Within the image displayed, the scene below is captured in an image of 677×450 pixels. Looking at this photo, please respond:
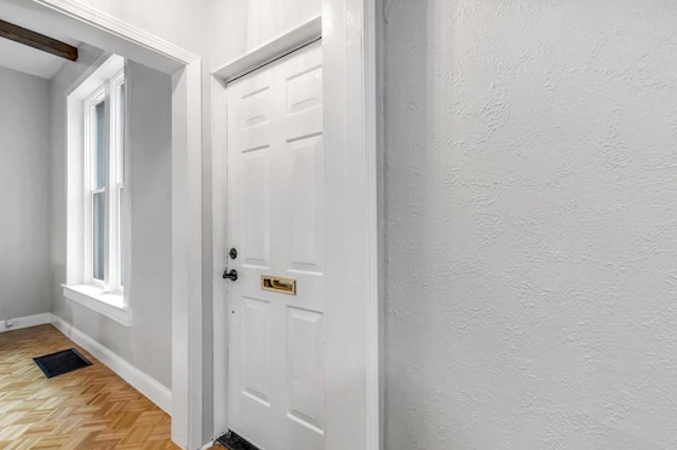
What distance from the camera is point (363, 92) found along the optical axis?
111cm

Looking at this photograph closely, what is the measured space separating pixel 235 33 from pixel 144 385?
2448mm

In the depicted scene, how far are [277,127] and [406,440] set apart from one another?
1.46m

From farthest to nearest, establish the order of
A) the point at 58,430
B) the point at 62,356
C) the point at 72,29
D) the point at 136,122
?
the point at 62,356 > the point at 136,122 > the point at 58,430 > the point at 72,29

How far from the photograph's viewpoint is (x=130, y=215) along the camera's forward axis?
2.47 metres

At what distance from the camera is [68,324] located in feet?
11.8

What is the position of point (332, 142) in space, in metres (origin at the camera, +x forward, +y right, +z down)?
(1.20, -0.02, -0.31)

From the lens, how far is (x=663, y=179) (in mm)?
717

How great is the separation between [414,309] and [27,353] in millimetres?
3990

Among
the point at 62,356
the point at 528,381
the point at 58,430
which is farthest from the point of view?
the point at 62,356

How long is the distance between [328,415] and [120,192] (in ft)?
9.01

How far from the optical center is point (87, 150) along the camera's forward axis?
3703 mm

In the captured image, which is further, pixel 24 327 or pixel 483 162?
pixel 24 327

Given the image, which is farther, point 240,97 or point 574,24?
point 240,97

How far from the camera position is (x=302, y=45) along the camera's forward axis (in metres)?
1.55

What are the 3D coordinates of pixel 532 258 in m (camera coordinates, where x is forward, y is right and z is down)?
(0.87, 0.53, 0.09)

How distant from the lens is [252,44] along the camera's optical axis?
1653 mm

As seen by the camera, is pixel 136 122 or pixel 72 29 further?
pixel 136 122

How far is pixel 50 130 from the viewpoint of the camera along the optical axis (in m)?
4.17

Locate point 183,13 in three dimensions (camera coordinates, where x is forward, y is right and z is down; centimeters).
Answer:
(175, -84, -114)

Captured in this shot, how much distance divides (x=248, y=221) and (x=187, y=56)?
3.13 ft

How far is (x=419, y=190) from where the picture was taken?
3.52ft

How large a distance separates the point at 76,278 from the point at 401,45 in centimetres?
427
